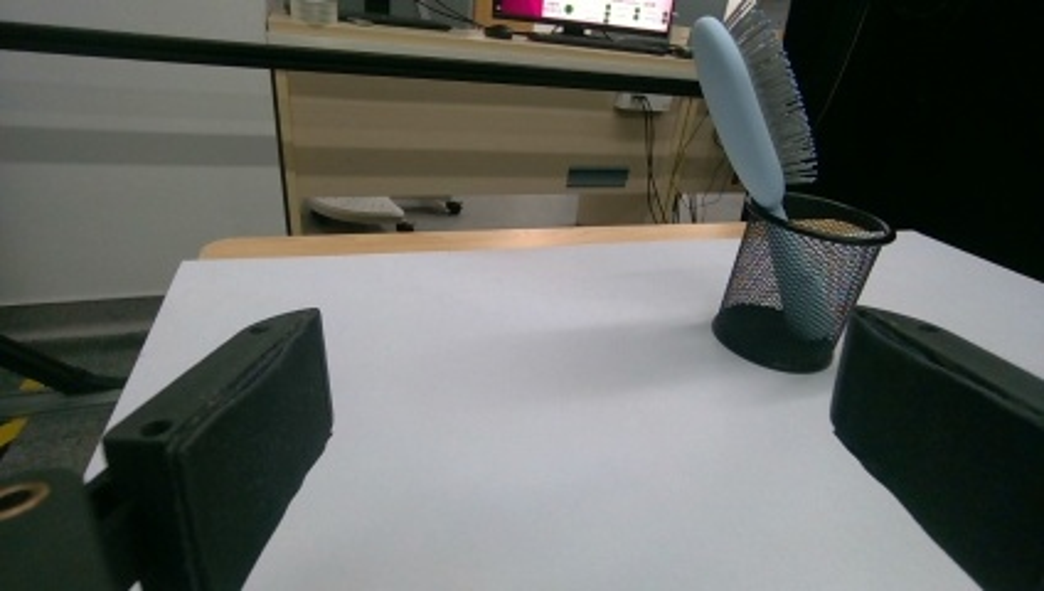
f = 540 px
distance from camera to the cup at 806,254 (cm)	32
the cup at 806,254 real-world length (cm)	12
